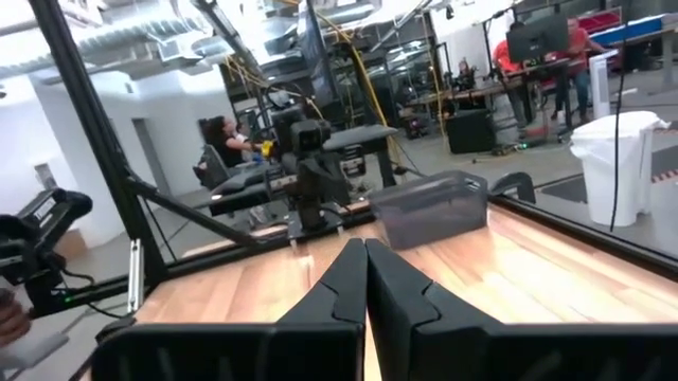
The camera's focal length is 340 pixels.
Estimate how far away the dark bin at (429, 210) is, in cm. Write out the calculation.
Actual span ~ 19.1 cm
Edges: (379, 223), (487, 193)
Span in pixels = sqrt((487 - 379)**2 + (223 - 193)**2) = 112 px
Distance = focal length * actual span / span in pixels = 340 * 19.1 / 112 = 58.0 cm
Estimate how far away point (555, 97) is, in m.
4.03
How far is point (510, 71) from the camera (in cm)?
393.4
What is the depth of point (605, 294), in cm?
36.6
